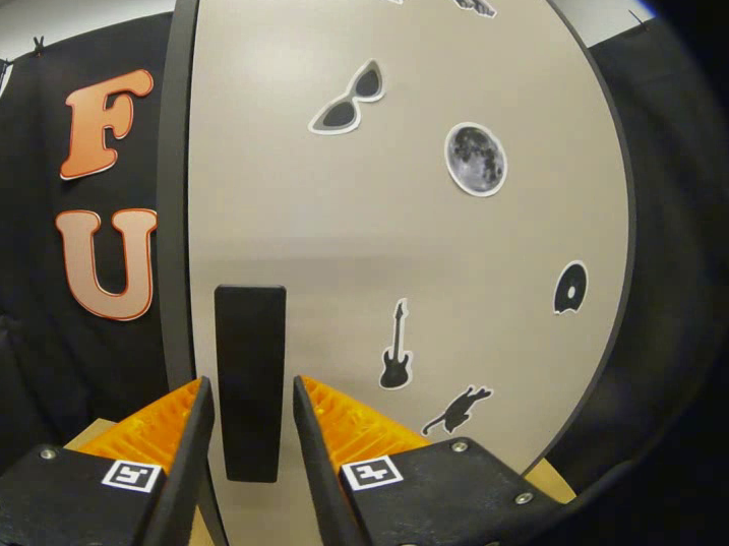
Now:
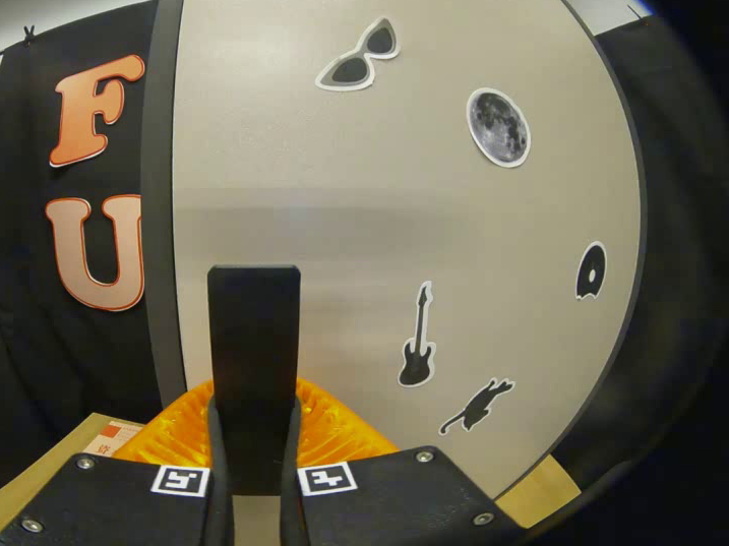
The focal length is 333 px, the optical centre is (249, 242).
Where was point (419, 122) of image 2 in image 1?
[402, 159]
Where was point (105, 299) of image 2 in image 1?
[113, 309]
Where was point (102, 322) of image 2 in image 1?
[109, 331]
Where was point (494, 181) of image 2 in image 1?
[470, 211]
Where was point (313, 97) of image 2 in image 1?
[306, 140]
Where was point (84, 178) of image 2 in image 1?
[94, 191]
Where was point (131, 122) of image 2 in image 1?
[140, 137]
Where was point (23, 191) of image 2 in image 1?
[34, 202]
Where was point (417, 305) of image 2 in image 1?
[394, 318]
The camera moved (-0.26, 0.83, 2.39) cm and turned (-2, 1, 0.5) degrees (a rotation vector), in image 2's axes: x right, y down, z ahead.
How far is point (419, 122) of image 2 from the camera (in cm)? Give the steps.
In image 1: (402, 159)
Lens distortion: too large to triangulate
Estimated depth ≈ 13.1 cm
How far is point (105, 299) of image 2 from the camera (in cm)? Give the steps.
In image 1: (113, 309)
Lens distortion: too large to triangulate
Estimated depth ≈ 69.6 cm
